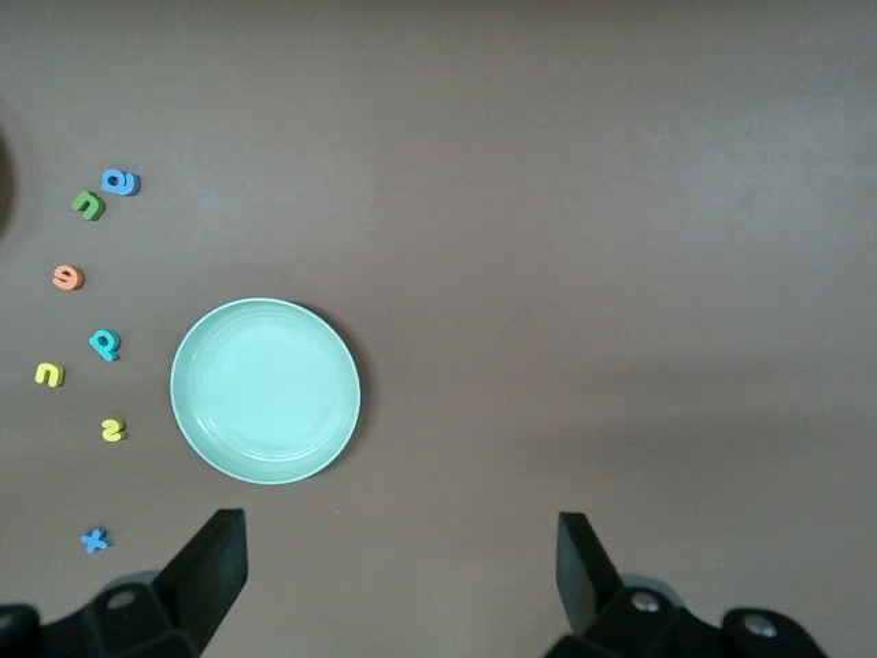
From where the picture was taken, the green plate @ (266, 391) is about 22.5 inches away.
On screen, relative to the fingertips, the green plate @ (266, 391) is higher.
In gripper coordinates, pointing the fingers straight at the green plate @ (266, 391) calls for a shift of 6.9 inches left and 2.0 inches down.
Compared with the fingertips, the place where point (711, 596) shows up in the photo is lower.
